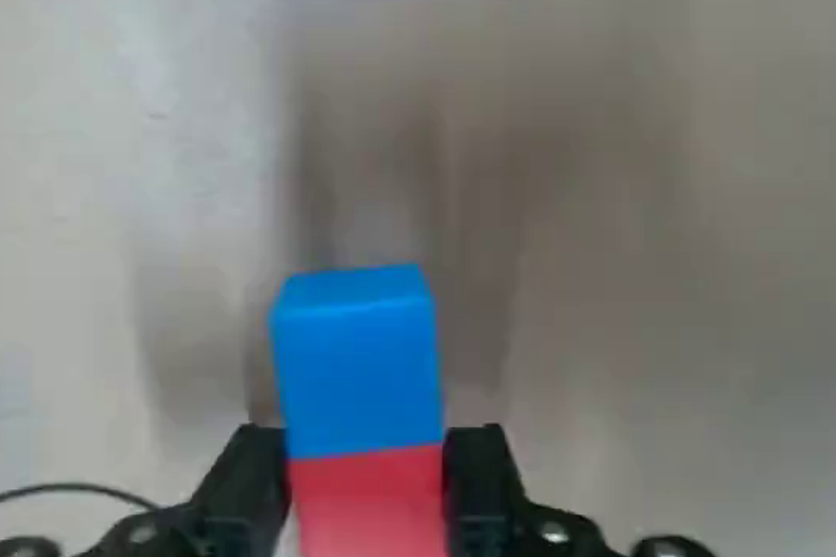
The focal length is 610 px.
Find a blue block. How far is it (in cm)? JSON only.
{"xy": [358, 370], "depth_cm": 13.1}
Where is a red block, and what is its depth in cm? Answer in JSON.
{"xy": [371, 528], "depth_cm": 13.8}
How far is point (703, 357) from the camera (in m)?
0.177
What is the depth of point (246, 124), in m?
0.148
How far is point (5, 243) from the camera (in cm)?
15.0
